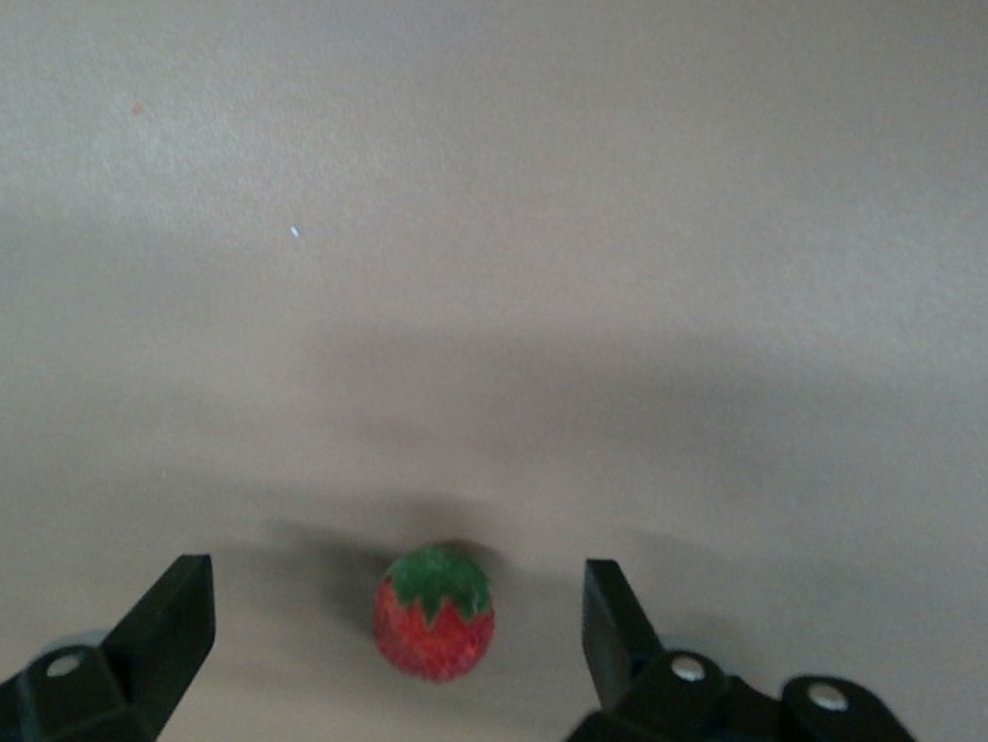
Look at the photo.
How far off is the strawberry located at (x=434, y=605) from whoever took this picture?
16.5 cm
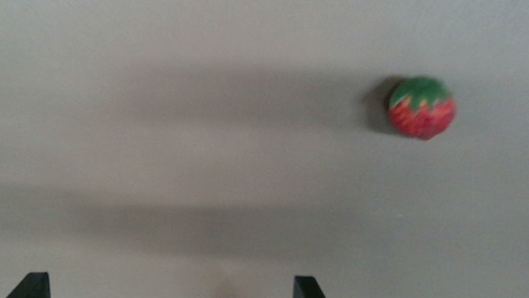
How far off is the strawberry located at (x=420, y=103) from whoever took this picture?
20.7 cm
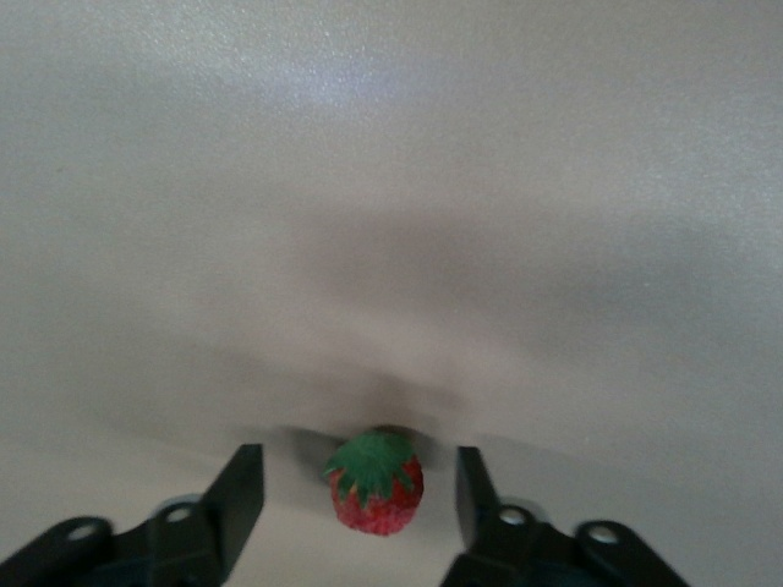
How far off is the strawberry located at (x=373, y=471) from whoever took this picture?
14.6 cm
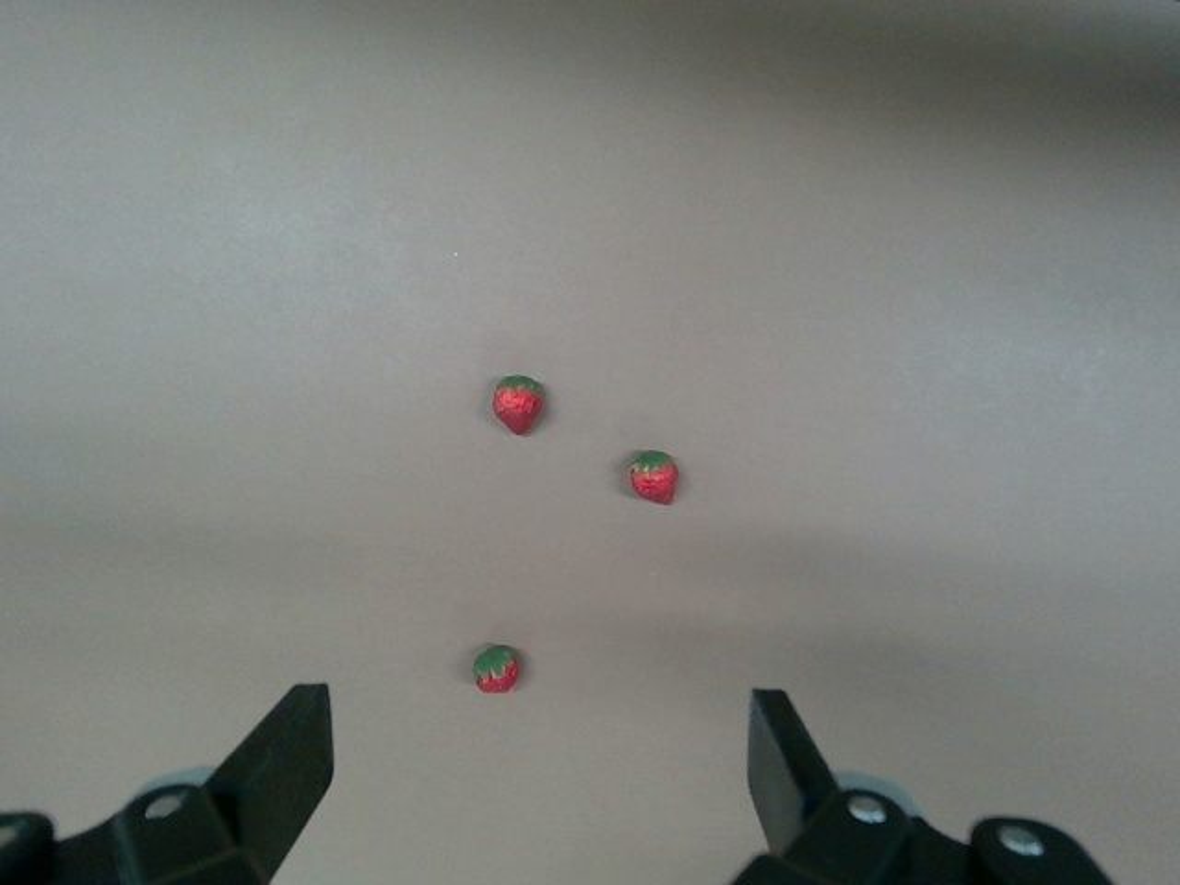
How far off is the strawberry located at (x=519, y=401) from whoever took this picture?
46.2 cm
